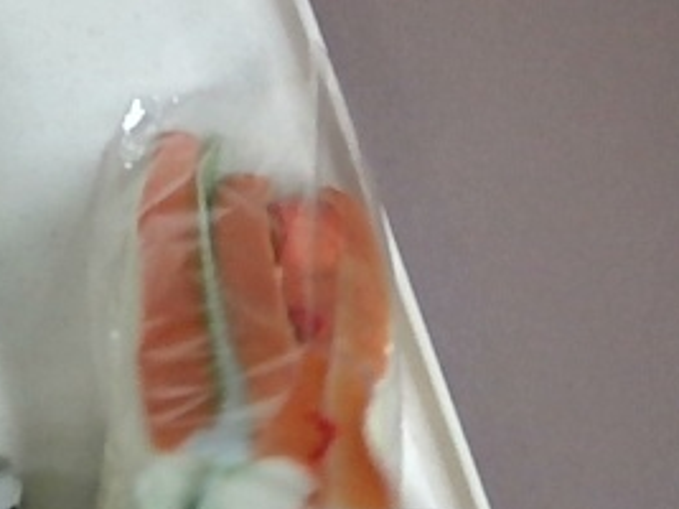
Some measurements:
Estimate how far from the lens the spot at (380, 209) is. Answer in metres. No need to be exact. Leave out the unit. 0.25
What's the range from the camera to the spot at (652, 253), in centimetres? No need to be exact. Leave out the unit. 28
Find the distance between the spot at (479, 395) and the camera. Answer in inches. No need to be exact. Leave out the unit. 10
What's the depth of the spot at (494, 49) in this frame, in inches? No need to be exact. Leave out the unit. 10
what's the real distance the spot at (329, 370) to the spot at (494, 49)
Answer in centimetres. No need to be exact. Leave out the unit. 12
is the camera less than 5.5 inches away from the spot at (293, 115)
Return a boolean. false
